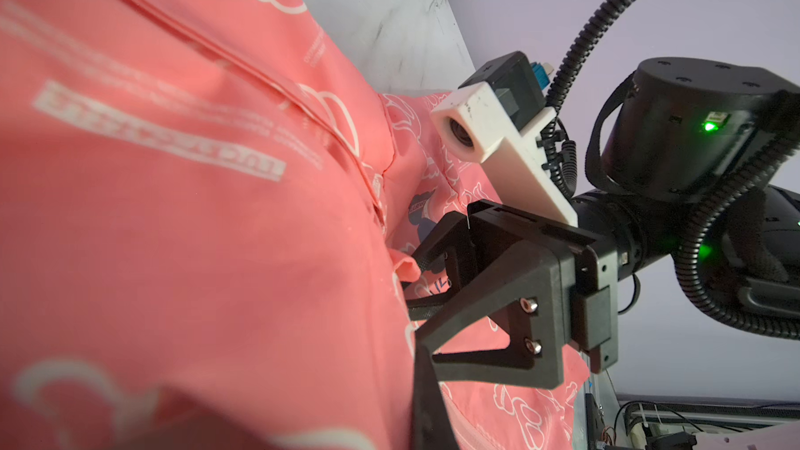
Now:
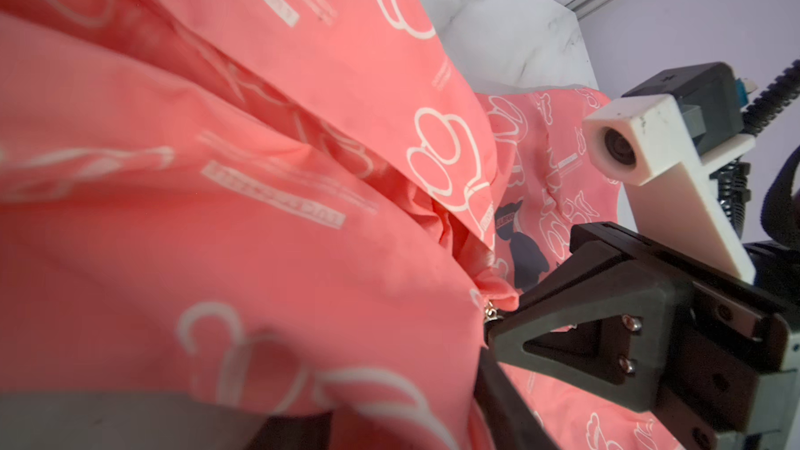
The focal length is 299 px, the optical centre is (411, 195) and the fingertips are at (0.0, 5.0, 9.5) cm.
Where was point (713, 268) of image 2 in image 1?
[554, 221]
